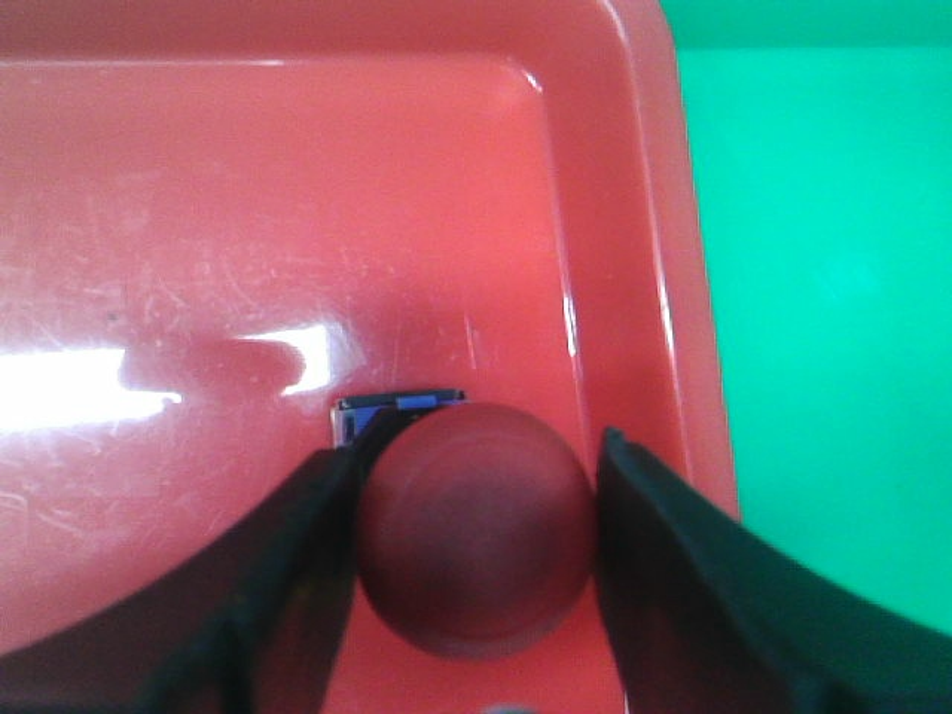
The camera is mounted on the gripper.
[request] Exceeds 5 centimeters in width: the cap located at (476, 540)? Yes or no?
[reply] no
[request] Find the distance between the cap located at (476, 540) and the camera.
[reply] 0.106 meters
